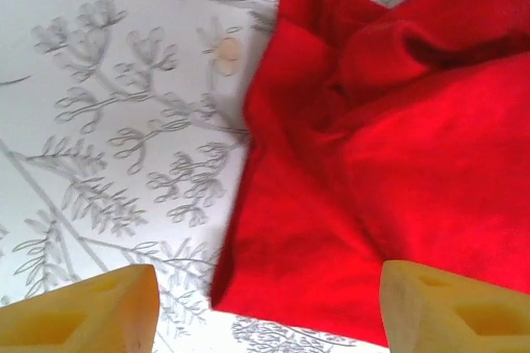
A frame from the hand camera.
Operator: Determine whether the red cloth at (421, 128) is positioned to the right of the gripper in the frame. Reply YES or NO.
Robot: YES
